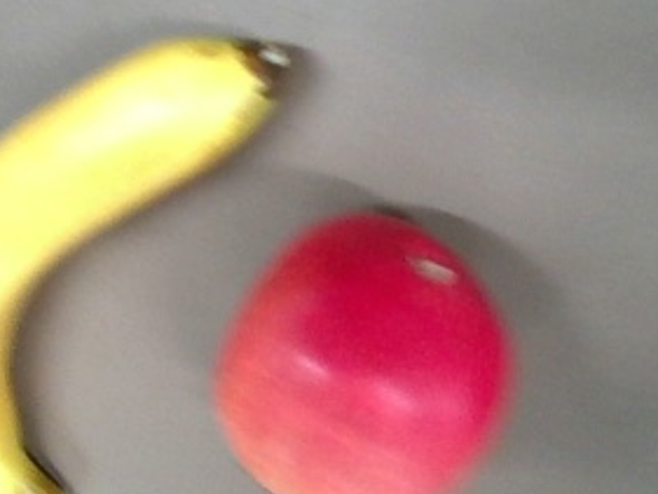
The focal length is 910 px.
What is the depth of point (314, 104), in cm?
26.2
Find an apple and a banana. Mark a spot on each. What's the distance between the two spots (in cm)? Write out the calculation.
Apple: at (366, 366), depth ≈ 20.9 cm
Banana: at (179, 104), depth ≈ 23.5 cm
Difference in the image plane ≈ 8.0 cm
Depth difference = 23.5 - 20.9 = 2.6 cm
Straight-line distance = sqrt(difference in the image plane^2 + depth difference^2) = sqrt(8.0^2 + 2.6^2) = 8.4 cm
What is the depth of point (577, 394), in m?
0.275
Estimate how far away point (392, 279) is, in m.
0.217
